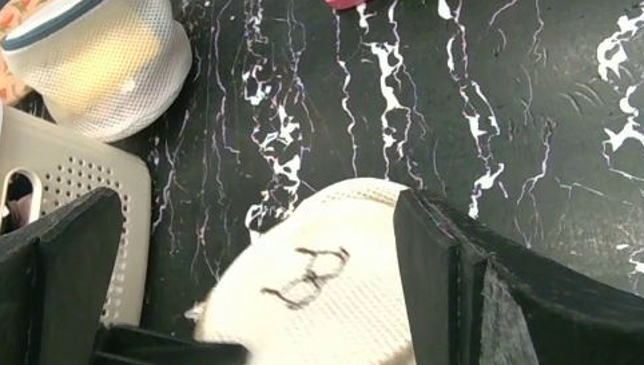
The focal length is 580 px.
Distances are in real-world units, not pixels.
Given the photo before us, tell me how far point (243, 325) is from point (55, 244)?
0.855 ft

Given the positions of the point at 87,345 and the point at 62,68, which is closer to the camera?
the point at 87,345

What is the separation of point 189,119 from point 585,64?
357mm

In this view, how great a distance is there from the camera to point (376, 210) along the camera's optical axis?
0.384 meters

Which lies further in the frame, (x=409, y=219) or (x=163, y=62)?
(x=163, y=62)

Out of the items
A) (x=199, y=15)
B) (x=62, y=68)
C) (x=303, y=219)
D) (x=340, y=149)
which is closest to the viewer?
(x=303, y=219)

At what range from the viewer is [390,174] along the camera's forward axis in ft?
1.393

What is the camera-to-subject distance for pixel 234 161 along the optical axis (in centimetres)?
51.7

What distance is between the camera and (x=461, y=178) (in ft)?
1.295

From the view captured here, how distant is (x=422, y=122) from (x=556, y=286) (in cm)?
34.3

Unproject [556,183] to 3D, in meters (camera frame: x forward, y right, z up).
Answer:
(0.361, 0.142, 0.000)

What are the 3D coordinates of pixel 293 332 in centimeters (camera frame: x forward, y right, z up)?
(33.5, -1.7, -8.4)

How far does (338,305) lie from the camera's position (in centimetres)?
33.9

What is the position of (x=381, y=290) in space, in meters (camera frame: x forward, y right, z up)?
(0.336, 0.033, -0.061)

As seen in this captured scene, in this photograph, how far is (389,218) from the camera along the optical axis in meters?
0.375

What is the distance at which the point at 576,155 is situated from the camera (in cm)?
35.7

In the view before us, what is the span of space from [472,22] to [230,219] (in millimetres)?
254

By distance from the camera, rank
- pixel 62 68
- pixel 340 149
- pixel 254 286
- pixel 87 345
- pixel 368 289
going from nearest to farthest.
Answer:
pixel 87 345
pixel 368 289
pixel 254 286
pixel 340 149
pixel 62 68

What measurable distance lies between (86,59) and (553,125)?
0.396 m

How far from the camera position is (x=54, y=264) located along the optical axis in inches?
4.02

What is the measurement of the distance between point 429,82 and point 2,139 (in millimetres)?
325

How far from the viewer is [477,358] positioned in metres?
0.095

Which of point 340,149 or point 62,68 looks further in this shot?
point 62,68
